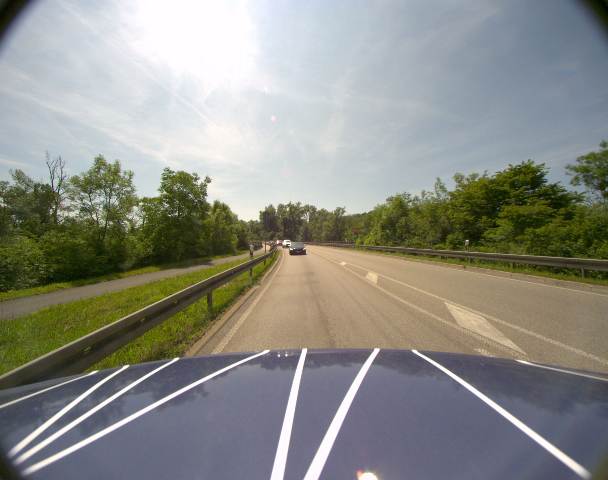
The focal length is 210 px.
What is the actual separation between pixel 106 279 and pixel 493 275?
16.6 m

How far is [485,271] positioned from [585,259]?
312cm

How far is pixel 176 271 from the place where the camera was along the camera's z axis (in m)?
12.4

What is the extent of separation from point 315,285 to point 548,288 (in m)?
7.12

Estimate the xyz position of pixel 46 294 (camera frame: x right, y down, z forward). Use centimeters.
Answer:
(-893, 180, 738)

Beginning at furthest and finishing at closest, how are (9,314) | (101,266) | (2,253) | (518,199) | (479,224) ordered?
(479,224) > (518,199) > (101,266) > (2,253) > (9,314)

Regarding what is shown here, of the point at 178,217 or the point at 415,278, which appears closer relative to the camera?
the point at 415,278

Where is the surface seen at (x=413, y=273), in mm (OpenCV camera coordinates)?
(5066, 1438, 9960)

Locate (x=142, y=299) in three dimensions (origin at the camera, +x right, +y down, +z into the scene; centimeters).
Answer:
(-451, 158, 590)

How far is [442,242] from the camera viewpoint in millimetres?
15798

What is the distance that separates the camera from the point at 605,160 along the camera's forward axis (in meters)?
22.8

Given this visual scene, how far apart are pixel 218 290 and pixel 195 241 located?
14.8 meters

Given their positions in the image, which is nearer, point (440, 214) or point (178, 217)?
point (178, 217)

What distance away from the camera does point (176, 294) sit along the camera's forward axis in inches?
247

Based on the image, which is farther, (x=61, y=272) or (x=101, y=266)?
(x=101, y=266)

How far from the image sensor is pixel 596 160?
2305cm

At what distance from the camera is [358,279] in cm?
897

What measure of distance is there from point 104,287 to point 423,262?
15588 millimetres

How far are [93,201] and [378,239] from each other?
25.0 metres

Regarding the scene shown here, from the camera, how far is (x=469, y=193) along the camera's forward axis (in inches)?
589

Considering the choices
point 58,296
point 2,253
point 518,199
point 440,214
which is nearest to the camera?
point 58,296

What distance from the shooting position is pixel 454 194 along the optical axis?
1805 cm

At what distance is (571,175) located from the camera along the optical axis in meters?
25.0
